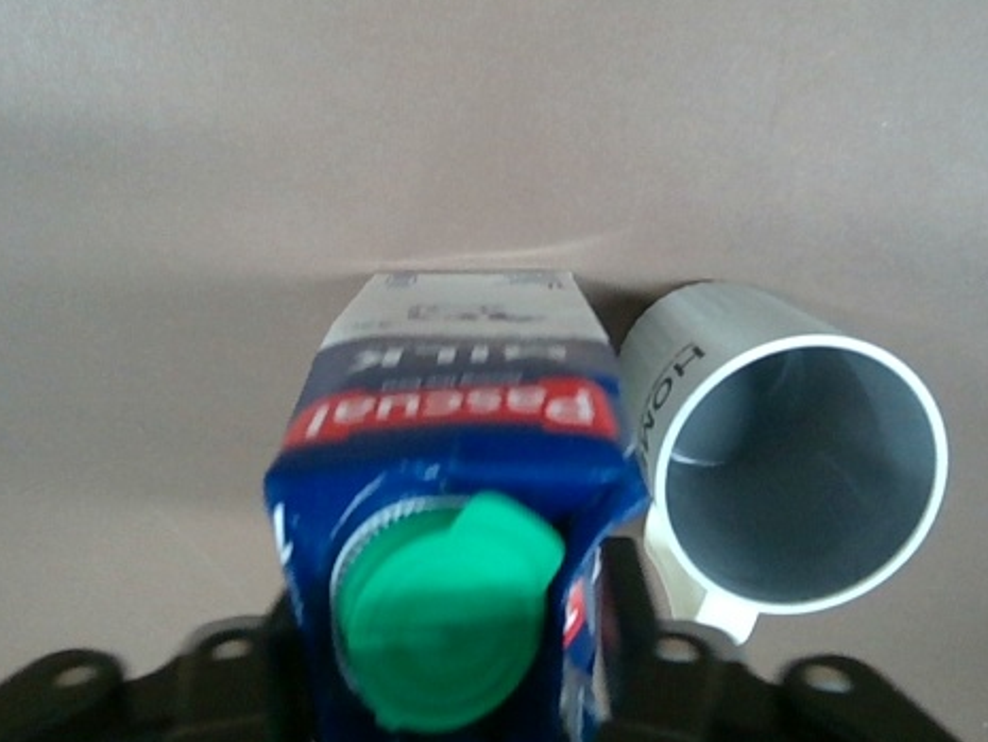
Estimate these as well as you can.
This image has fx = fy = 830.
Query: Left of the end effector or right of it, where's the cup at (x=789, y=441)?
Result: right
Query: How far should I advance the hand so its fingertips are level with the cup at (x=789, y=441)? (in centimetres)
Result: 13.6
